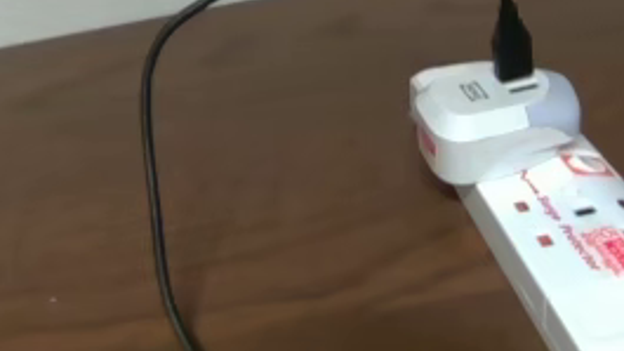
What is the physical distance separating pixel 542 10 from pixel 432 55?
96 millimetres

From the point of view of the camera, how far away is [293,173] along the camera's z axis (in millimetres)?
422

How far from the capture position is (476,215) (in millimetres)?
365

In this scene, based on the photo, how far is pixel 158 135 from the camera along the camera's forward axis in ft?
1.54

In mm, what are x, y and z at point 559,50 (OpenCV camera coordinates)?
(156, -81, 496)

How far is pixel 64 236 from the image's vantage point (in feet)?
1.30

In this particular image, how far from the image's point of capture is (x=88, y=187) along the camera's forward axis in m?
0.43

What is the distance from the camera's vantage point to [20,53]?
59.6 centimetres

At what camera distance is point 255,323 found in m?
0.34

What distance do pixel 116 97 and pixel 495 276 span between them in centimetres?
28.9

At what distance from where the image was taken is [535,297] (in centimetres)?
31.2

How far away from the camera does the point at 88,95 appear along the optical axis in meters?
0.52

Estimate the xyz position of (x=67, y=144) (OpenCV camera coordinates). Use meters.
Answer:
(-0.155, -0.020, 0.472)

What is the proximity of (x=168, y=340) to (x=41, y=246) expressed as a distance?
0.347 feet

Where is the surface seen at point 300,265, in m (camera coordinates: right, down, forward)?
(-0.007, 0.041, 0.363)

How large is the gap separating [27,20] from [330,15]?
244 millimetres

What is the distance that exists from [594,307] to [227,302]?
15.1 cm
